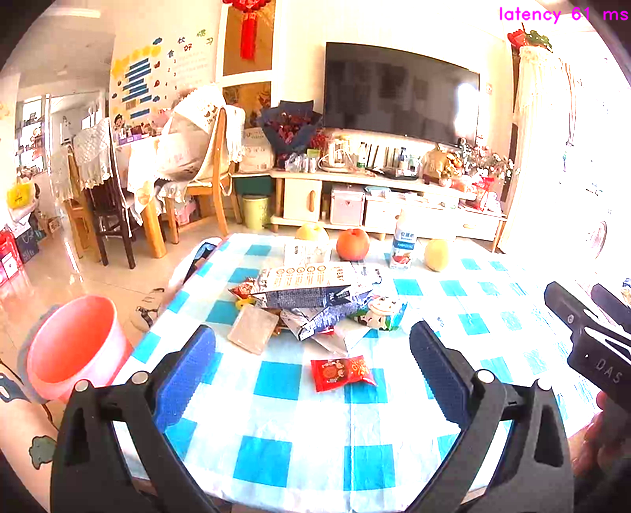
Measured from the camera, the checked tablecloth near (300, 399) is 259 millimeters away.
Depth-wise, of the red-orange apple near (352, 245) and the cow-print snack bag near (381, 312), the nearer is the cow-print snack bag.
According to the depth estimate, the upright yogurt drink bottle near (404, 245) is 500 millimeters from the camera.
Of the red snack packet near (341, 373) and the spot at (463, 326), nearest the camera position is the red snack packet near (341, 373).
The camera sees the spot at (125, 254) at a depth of 1421 millimeters.
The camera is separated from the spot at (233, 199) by 1798 millimeters.
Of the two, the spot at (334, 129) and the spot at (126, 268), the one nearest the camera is the spot at (126, 268).
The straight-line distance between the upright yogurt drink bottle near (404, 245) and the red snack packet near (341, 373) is 328 millimeters.
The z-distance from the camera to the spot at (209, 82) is 1496 millimeters.
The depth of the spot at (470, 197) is 1433 millimeters.
